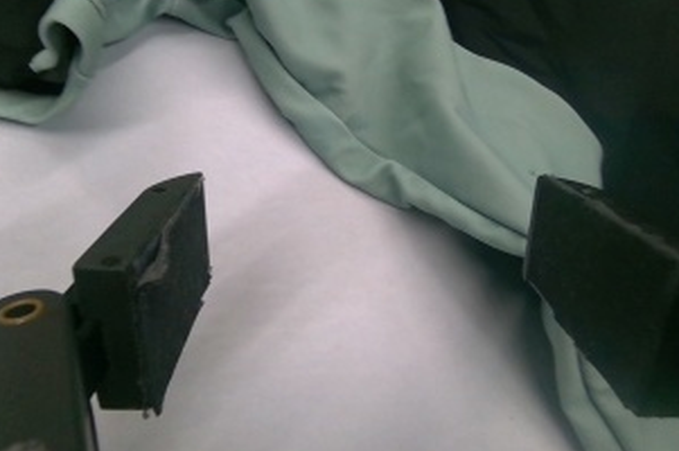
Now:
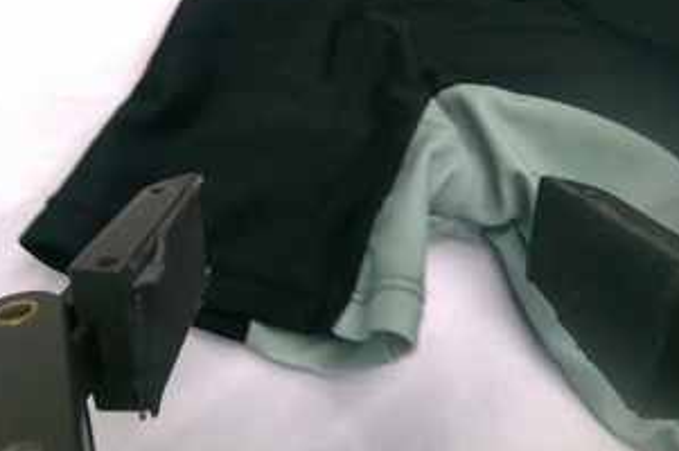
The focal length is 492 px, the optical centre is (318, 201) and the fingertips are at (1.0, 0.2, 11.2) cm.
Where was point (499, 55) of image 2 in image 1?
out of view
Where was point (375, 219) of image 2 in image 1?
out of view
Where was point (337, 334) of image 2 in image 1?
[33, 69]
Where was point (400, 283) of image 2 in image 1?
out of view
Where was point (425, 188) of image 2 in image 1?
out of view
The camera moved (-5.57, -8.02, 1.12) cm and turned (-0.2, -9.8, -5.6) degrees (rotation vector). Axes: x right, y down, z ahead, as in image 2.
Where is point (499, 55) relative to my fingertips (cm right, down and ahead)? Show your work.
In image 1: out of view, so can't triangulate
Depth by eye ≈ 18.5 cm
Right of the camera = (x - centre x) × depth / focal length = (499 - 318) × 18.5 / 492 = 6.8 cm
Down from the camera = (y - centre y) × depth / focal length = (55 - 201) × 18.5 / 492 = -5.5 cm
From the fingertips = (right, down, depth) - fingertips = (6.8, -5.5, 18.5) - (1.0, 0.2, 11.2) = (5.8, -5.7, 7.3) cm
Is that point where the fingertips would close? no
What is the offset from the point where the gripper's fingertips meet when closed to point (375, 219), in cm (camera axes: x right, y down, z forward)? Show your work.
In image 1: out of view, so can't triangulate
Depth by eye ≈ 14.1 cm
Right of the camera = (x - centre x) × depth / focal length = (375 - 318) × 14.1 / 492 = 1.6 cm
Down from the camera = (y - centre y) × depth / focal length = (219 - 201) × 14.1 / 492 = 0.5 cm
From the fingertips = (right, down, depth) - fingertips = (1.6, 0.5, 14.1) - (1.0, 0.2, 11.2) = (0.6, 0.3, 2.9) cm
Is that point where the fingertips would close? no
